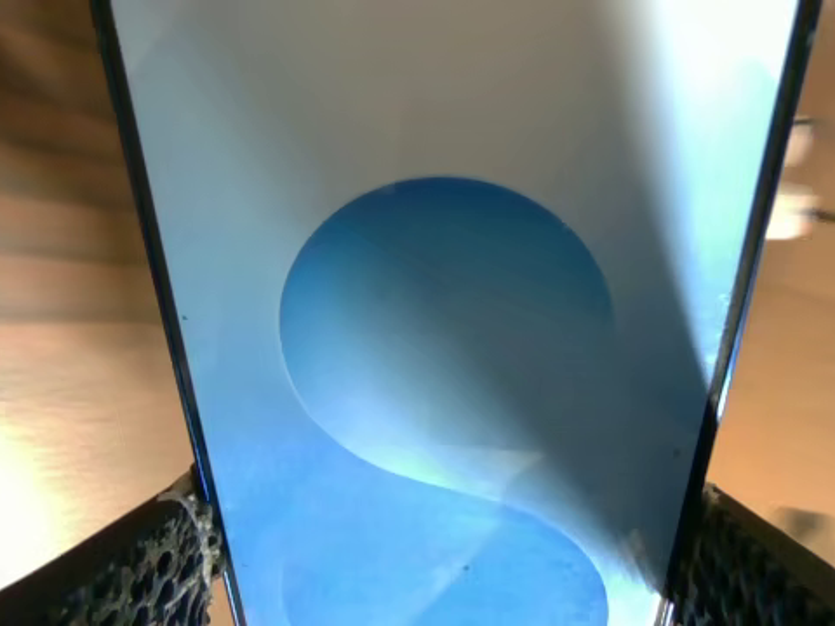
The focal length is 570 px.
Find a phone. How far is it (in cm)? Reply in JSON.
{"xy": [456, 181], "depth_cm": 6.9}
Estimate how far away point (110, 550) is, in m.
0.070
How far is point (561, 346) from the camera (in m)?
0.077
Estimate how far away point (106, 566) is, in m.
0.069
